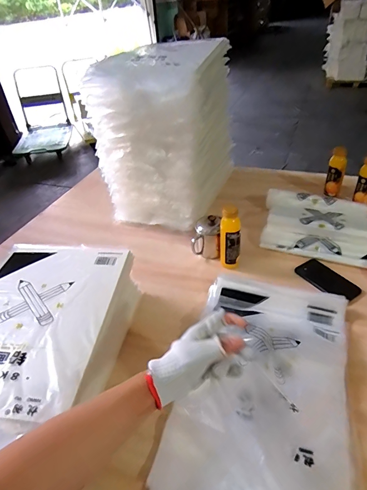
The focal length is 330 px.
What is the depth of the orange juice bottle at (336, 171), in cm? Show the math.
Edge pixels: (341, 146), (331, 197)
True size ≈ 16.8 cm
Size in the image = √((341 − 331)² + (197 − 146)²) = 52 px
Depth = focal length × true size ÷ size in the image = 330 × 16.8 ÷ 52 = 106.6 cm
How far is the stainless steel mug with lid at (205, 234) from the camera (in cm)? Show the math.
Edge pixels: (209, 214), (208, 259)
True size ≈ 12.7 cm
Size in the image = √((209 − 208)² + (259 − 214)²) = 45 px
Depth = focal length × true size ÷ size in the image = 330 × 12.7 ÷ 45 = 93.1 cm
